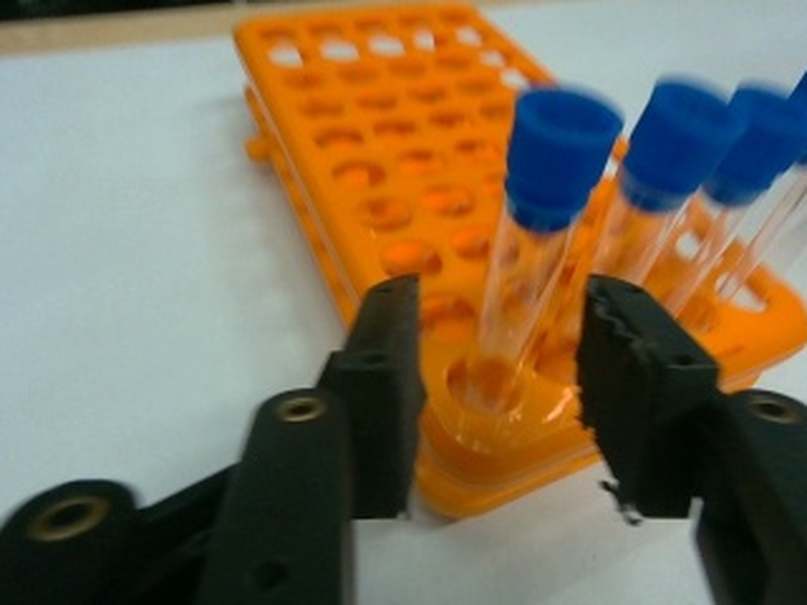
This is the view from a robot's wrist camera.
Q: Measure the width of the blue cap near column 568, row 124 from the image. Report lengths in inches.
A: 0.5 in
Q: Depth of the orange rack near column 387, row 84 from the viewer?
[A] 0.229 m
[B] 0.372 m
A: A
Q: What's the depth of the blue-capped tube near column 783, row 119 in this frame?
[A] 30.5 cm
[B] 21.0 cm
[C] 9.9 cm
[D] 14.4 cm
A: C
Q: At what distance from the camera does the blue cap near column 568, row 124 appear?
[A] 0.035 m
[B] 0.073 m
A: B
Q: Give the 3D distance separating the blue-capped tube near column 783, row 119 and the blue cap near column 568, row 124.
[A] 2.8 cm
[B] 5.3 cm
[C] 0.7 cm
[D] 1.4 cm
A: B
